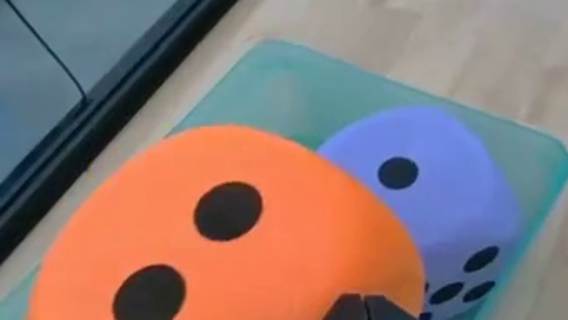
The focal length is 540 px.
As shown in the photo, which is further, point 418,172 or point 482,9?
point 482,9

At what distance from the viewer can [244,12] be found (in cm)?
45.7

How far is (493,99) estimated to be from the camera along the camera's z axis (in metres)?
0.344

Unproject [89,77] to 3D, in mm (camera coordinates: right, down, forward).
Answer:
(-668, -279, 1929)

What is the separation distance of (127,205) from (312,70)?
0.718ft

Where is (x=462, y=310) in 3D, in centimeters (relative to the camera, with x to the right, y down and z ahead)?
(8.6, 7.2, 25.0)

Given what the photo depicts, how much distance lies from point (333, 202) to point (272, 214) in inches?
0.55

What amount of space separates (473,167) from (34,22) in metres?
2.341

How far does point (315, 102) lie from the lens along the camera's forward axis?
1.095 feet

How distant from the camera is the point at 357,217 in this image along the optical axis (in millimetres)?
116

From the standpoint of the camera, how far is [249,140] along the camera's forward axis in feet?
0.442

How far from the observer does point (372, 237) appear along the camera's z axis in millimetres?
114

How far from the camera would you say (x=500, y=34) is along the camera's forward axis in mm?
378

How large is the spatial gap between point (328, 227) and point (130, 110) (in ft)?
1.046

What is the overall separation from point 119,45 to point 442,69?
5.913 ft

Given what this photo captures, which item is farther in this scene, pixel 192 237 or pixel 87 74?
pixel 87 74

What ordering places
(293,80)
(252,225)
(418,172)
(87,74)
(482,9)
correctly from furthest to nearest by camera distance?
(87,74) → (482,9) → (293,80) → (418,172) → (252,225)

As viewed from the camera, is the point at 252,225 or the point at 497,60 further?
the point at 497,60

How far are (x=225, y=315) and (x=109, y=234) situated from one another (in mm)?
38

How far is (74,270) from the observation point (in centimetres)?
12.3

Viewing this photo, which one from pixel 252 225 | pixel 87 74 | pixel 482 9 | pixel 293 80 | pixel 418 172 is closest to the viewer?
pixel 252 225

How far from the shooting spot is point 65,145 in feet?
1.258

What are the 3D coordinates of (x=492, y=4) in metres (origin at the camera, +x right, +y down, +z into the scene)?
(0.152, -0.113, 0.399)
